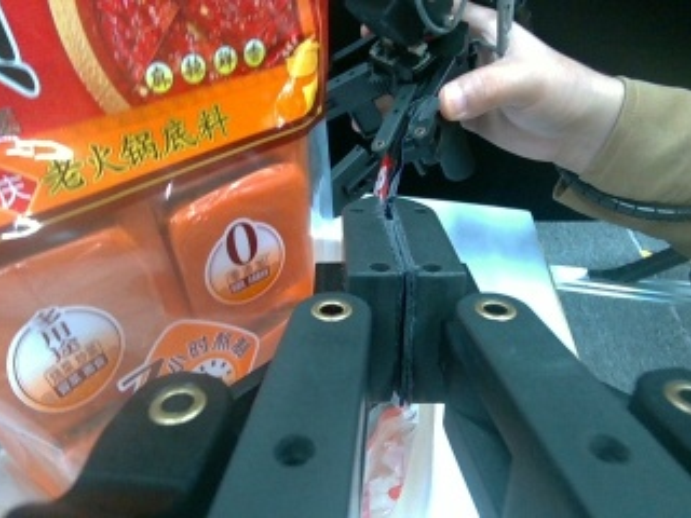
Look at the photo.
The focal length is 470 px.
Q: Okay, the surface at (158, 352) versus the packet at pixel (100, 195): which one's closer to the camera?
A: the packet at pixel (100, 195)
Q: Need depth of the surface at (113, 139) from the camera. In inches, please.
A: 5.7 in
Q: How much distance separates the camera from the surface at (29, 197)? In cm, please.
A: 13.3 cm
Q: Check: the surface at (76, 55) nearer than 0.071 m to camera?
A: no
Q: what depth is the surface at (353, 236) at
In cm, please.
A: 10.5 cm
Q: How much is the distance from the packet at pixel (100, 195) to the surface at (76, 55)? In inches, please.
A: 1.6 in
